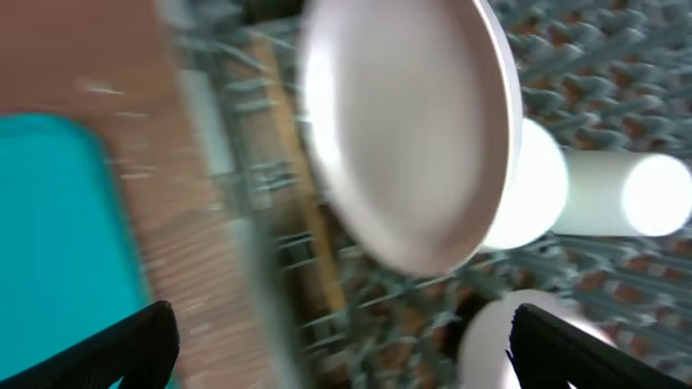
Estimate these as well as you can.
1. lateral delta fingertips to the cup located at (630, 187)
right by 7.8 inches
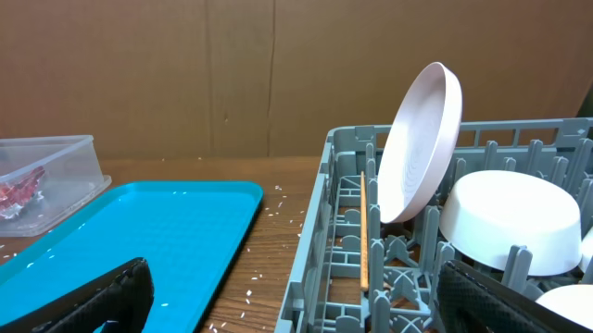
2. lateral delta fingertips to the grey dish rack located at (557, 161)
right by 12.0 inches
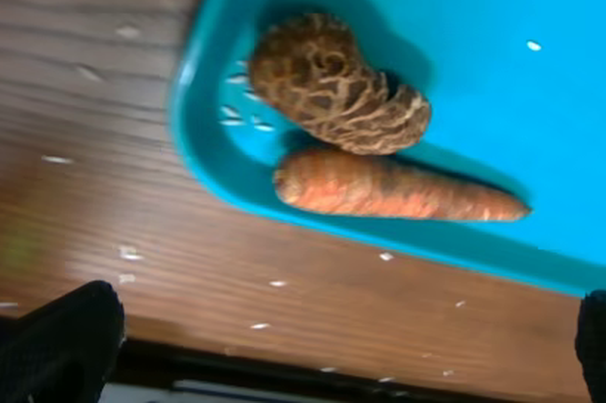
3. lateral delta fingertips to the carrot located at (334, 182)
left by 0.2 inches
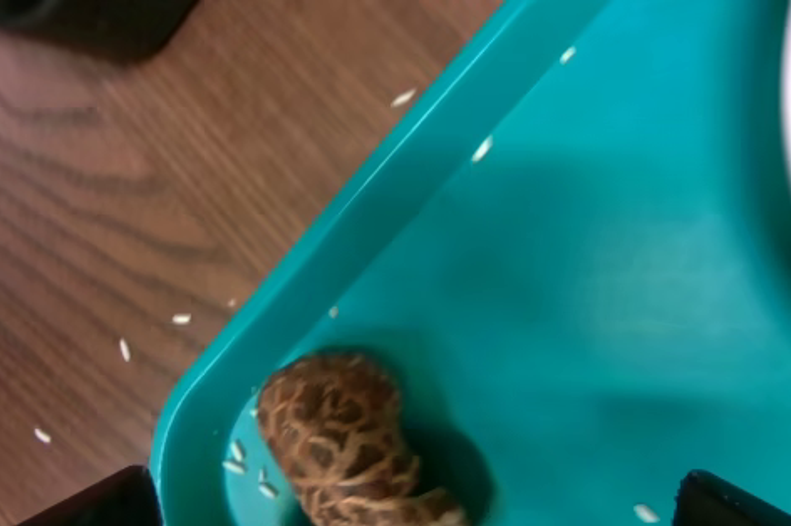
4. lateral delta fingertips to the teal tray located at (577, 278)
right by 1.7 inches
